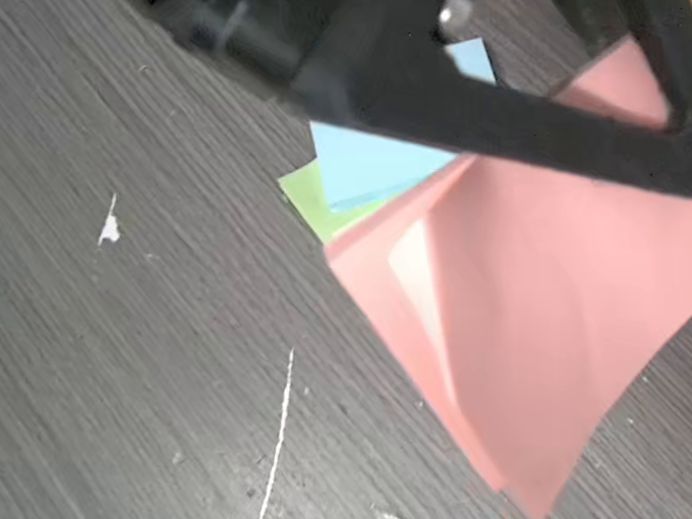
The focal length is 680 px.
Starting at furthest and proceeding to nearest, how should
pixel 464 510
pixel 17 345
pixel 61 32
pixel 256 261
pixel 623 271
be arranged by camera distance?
pixel 61 32 > pixel 17 345 > pixel 256 261 > pixel 464 510 > pixel 623 271

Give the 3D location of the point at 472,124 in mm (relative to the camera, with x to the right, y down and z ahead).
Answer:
(18, -18, 96)

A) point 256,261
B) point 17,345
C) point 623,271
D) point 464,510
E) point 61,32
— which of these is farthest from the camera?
point 61,32

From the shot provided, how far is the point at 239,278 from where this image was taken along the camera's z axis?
302mm

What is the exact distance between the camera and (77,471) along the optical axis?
1.012ft

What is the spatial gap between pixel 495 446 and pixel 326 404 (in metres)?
0.166

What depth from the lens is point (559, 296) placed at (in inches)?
4.58

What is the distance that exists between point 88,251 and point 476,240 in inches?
9.86

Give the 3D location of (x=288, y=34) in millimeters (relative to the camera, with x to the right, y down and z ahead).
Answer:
(-6, -25, 86)

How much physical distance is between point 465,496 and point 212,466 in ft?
0.324

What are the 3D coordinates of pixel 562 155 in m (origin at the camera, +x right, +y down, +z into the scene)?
(0.034, -0.015, 0.103)

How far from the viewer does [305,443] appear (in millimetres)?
277

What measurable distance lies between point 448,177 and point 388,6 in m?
0.030

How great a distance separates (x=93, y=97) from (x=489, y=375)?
280 mm

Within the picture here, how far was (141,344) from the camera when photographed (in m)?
0.311

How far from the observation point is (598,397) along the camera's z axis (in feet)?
0.396

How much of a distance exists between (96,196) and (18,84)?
68 millimetres

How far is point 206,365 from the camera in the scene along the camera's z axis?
299mm

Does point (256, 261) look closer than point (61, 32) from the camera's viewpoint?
Yes

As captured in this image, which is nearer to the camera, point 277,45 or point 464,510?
point 277,45

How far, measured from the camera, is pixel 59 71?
357mm

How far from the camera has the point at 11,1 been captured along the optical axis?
0.376m
